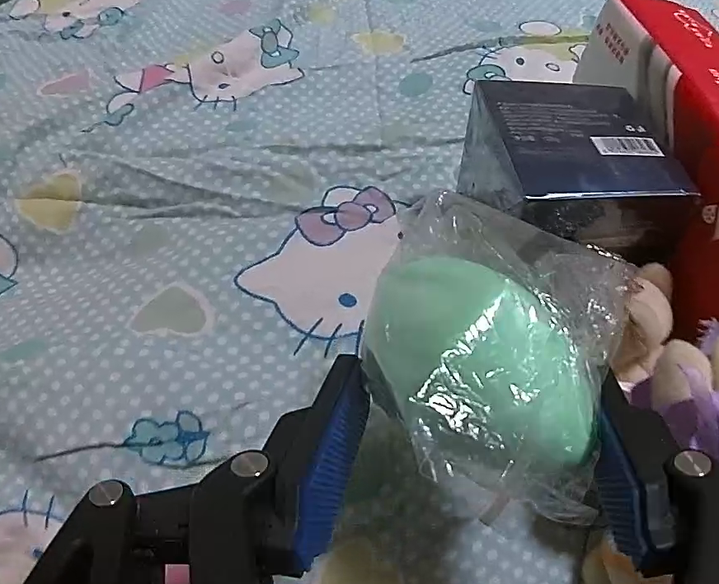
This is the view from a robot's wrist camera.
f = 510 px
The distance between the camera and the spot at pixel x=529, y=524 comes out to 15.6 centimetres.
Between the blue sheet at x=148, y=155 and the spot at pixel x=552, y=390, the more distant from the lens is the blue sheet at x=148, y=155.
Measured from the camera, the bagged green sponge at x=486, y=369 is 9.3 centimetres away.
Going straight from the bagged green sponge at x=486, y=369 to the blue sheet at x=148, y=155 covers 19.7 centimetres.
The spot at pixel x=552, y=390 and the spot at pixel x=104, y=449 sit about 14.3 centimetres from each other.
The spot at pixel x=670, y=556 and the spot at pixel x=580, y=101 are 17.7 centimetres apart.
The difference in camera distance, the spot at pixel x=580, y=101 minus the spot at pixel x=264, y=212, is -3.4 centimetres.
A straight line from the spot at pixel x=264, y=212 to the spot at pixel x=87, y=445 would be 12.0 centimetres long.
